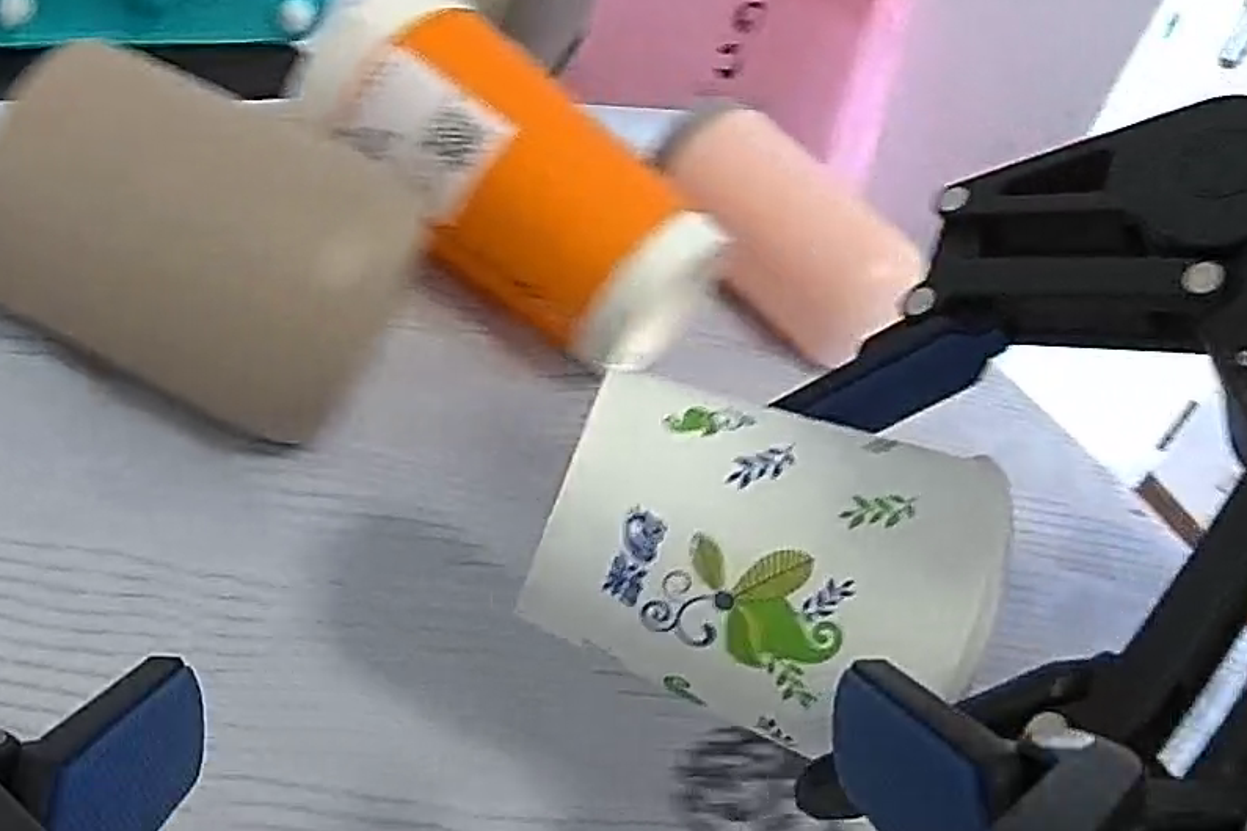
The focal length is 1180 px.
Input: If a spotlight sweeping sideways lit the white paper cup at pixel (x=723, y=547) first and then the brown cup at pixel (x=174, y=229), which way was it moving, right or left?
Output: left
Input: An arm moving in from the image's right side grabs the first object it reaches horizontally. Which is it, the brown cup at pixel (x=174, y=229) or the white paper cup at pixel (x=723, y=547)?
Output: the white paper cup
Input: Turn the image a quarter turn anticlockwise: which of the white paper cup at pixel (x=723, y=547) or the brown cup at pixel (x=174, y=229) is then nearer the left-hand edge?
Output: the brown cup
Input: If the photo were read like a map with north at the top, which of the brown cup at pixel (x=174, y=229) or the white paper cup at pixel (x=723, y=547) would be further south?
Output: the white paper cup
